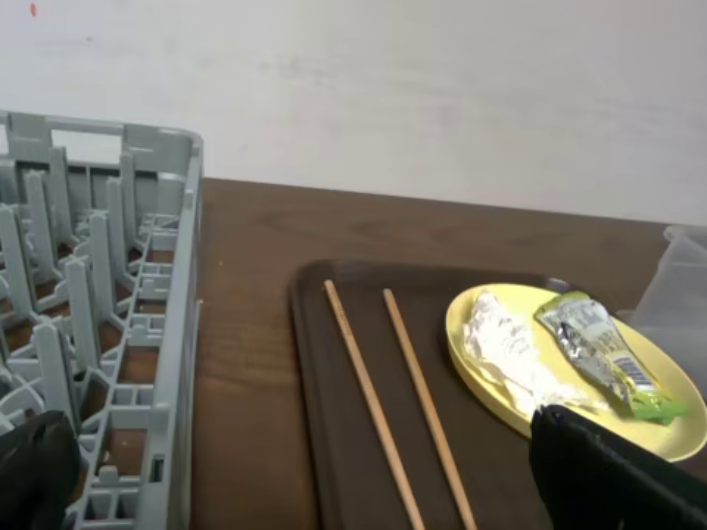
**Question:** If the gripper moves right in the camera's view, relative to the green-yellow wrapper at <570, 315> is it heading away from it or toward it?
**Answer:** toward it

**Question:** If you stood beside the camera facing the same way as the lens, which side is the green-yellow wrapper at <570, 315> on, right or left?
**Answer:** right

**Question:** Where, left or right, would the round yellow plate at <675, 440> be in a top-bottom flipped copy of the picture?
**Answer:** right

